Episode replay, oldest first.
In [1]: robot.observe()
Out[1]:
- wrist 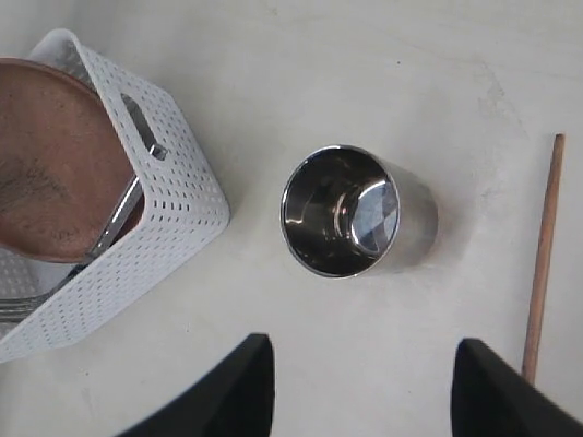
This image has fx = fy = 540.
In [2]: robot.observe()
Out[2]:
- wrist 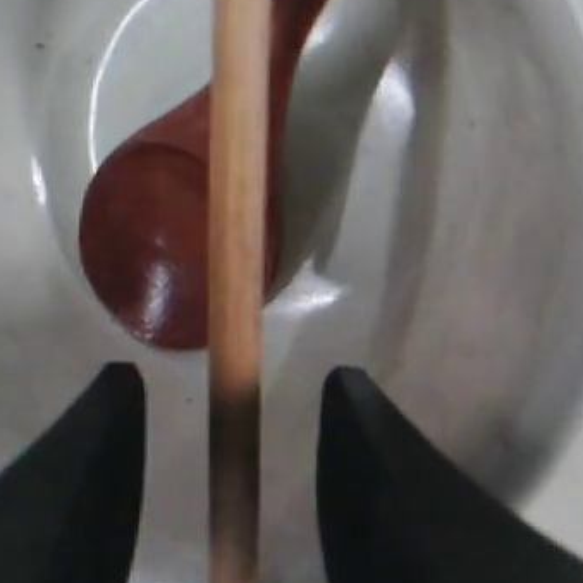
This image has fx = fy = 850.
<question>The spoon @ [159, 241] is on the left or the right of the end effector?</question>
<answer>left</answer>
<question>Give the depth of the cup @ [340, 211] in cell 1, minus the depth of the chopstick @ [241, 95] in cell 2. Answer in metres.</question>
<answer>0.227 metres</answer>
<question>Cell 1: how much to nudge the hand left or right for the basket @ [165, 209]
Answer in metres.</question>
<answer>0.113 metres to the left</answer>
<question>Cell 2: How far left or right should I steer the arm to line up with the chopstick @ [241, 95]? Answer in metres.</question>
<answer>0.002 metres to the right</answer>
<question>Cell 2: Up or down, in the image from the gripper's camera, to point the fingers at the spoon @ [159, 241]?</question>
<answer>up</answer>
